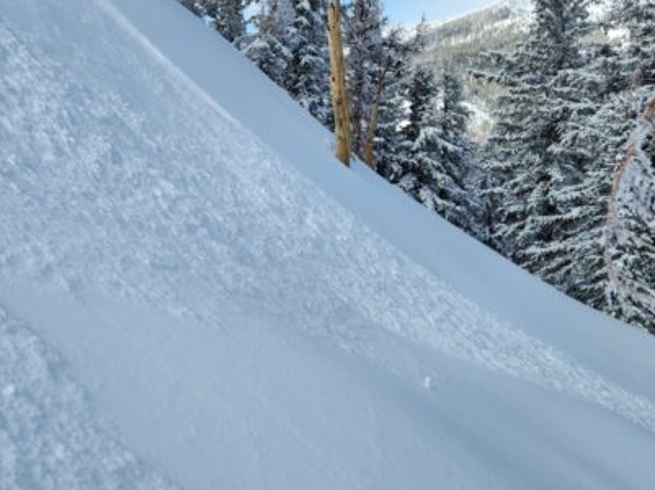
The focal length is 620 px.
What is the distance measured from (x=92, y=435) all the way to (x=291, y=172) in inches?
174

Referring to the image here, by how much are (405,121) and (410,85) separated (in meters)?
1.42

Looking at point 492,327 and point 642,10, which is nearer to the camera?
point 492,327

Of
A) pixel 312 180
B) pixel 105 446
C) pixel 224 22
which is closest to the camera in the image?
pixel 105 446

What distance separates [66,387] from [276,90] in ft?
30.5

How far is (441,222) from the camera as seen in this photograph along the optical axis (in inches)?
385

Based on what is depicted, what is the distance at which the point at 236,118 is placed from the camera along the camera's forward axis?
270 inches

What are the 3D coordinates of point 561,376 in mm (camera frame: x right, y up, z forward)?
(2052, -1155, 5885)

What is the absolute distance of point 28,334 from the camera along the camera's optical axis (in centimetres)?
254

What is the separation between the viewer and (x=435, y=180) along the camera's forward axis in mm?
22738

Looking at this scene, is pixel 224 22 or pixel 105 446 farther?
pixel 224 22

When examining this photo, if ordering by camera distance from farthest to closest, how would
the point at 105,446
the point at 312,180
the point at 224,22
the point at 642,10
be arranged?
the point at 224,22, the point at 642,10, the point at 312,180, the point at 105,446

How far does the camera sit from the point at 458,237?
9.48 meters

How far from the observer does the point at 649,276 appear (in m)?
17.1

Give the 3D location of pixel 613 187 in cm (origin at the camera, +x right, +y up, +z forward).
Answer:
(153, 33, 356)

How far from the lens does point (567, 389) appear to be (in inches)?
225

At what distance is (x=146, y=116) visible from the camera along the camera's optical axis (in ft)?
17.4

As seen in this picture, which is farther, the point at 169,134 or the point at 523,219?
the point at 523,219

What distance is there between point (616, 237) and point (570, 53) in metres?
18.6

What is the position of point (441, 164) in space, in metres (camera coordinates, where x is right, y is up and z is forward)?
(4.12, 3.03, 23.37)

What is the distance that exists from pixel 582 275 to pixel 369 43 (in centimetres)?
845

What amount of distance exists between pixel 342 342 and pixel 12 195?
2.26 meters

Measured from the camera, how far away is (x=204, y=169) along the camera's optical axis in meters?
5.28
